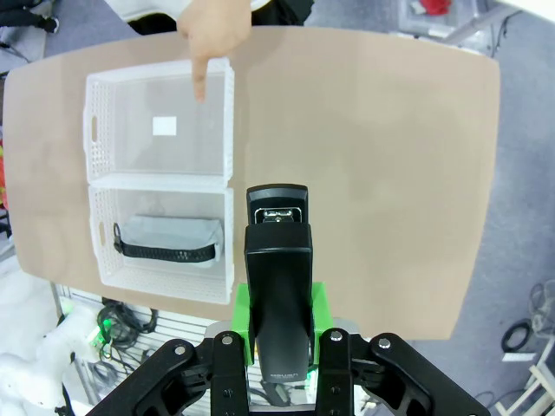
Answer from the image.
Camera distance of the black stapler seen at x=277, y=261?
Looks like 11.5 cm.
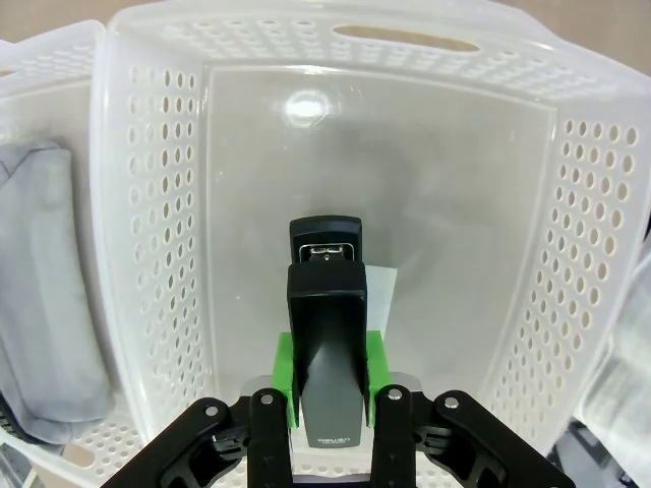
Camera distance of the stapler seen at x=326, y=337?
Looks like 12.1 cm.
